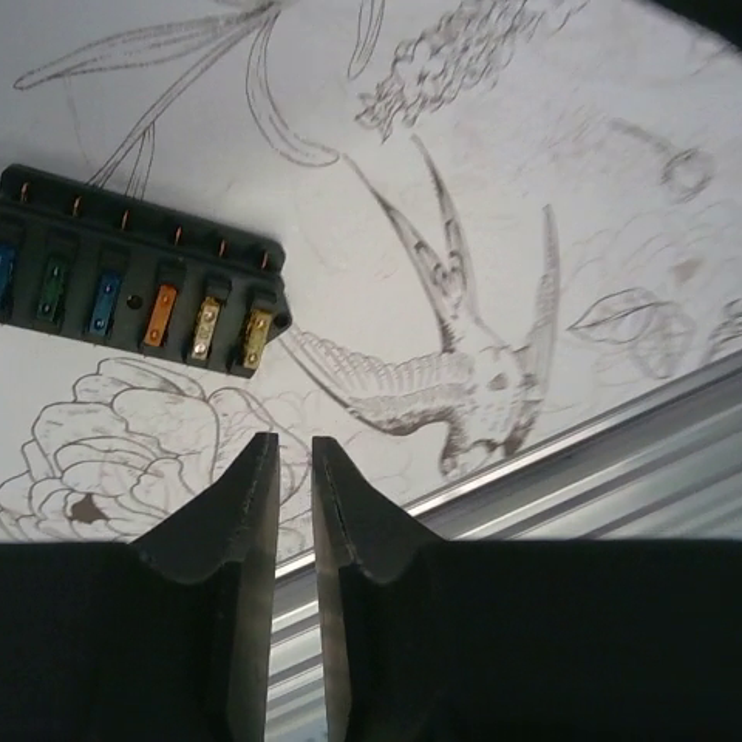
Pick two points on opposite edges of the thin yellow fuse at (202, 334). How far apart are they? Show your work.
Physical size: about 2.1 cm
Endpoints: (196, 360), (213, 297)
Size in pixels = sqrt((213 - 196)^2 + (360 - 297)^2) = 65 px
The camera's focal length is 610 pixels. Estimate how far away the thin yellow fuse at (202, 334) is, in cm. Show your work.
Depth = focal length * physical size / size in pixels = 610 * 2.1 / 65 = 19.7 cm
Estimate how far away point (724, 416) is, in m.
0.30
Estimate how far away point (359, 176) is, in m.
0.21
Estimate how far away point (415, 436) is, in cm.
27.2
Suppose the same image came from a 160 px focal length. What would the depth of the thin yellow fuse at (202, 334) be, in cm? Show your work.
Depth = focal length * physical size / size in pixels = 160 * 2.1 / 65 = 5.2 cm
